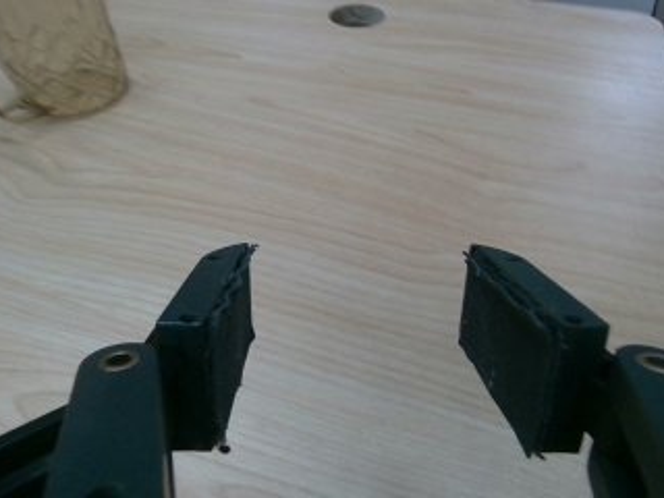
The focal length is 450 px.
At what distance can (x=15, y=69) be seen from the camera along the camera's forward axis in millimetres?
274

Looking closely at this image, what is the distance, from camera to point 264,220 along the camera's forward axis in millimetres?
234

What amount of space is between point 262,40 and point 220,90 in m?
0.081

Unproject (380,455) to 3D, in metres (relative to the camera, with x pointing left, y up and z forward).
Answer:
(-0.017, -0.073, 0.160)

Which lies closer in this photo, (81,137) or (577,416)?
(577,416)

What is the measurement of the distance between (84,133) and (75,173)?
4.1cm

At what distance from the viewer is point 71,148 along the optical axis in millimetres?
274

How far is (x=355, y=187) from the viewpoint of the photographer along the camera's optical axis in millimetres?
250

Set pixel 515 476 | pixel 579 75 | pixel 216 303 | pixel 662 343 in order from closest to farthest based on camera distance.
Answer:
pixel 216 303
pixel 515 476
pixel 662 343
pixel 579 75

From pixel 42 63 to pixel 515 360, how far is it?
31.5cm

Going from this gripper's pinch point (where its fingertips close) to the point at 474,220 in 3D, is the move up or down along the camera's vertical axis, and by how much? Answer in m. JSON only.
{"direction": "up", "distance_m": 0.021}

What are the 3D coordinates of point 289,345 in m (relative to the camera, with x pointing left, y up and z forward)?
(0.018, -0.040, 0.187)

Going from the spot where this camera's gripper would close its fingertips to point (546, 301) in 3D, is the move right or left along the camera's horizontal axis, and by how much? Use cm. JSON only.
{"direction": "right", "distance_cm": 3.1}

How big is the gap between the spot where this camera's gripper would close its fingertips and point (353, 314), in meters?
0.088

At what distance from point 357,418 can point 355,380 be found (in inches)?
0.58

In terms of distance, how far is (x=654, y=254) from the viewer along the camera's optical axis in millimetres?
220

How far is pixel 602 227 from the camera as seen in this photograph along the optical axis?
0.231 metres

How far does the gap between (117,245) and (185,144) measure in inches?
3.37

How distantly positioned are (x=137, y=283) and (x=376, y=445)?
128mm

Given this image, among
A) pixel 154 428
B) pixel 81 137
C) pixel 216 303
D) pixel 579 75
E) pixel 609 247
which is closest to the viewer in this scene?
pixel 154 428

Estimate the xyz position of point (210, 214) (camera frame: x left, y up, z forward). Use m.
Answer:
(0.064, 0.018, 0.237)

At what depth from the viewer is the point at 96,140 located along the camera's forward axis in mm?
281

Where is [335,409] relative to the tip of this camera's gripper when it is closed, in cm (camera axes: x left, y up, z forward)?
(0.4, -5.4, 5.7)

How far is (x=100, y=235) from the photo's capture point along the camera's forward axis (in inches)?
8.95

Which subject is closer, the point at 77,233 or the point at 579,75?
the point at 77,233

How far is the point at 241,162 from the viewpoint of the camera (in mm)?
265

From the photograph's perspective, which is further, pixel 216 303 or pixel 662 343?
pixel 662 343
